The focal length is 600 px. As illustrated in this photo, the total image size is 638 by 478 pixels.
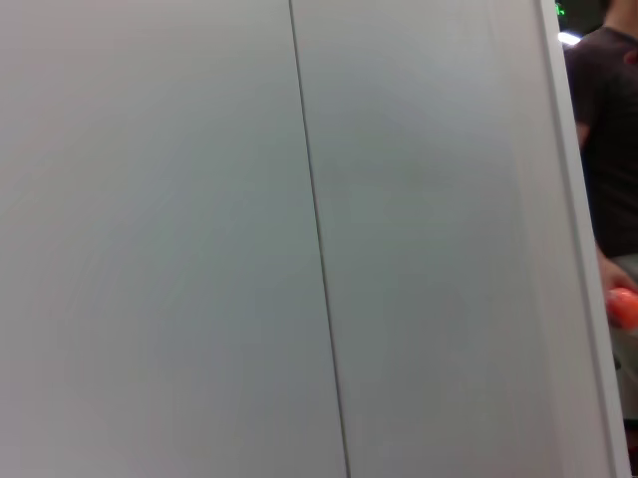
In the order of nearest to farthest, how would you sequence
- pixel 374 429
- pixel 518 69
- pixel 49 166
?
pixel 49 166, pixel 374 429, pixel 518 69

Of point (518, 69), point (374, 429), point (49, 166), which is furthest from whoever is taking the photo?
point (518, 69)

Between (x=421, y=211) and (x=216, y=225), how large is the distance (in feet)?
0.952

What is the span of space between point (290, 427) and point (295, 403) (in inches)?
0.92

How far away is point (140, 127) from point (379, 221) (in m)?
0.298

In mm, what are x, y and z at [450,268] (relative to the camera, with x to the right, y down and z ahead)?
(162, 36, 786)

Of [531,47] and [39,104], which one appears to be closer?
[39,104]

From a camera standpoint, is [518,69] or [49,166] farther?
[518,69]

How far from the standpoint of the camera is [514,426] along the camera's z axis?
0.823 m

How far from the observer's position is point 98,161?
0.527m

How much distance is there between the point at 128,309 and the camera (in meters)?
0.525

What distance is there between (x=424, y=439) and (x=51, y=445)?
419 mm

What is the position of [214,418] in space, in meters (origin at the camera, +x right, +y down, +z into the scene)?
(-0.102, 0.165, 0.559)

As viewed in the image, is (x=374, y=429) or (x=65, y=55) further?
(x=374, y=429)

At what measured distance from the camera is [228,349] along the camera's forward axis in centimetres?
57.7

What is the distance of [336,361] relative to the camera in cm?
65.6

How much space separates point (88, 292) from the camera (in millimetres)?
506

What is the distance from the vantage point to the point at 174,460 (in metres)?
0.529

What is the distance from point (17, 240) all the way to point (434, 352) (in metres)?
0.483

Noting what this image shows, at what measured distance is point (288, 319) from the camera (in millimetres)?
624

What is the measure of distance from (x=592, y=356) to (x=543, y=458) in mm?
204

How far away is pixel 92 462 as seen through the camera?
48.8cm

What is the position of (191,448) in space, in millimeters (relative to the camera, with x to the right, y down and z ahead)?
(-119, 186, 541)
